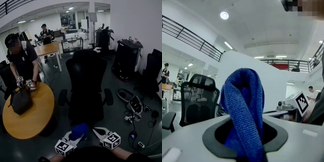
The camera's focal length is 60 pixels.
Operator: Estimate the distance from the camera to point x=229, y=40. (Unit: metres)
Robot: 4.5 m.
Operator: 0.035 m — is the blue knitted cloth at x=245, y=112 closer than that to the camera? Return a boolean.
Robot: False
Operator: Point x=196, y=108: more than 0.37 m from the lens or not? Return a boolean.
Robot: True
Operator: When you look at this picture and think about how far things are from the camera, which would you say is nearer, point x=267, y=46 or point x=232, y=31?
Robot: Point x=232, y=31.
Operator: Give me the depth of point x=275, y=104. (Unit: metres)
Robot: 1.8 m.
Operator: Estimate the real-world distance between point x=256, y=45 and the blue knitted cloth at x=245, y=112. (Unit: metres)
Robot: 6.5 m.
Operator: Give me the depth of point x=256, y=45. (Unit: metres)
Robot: 5.4 m.
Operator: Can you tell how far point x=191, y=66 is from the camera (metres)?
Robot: 4.0 m.
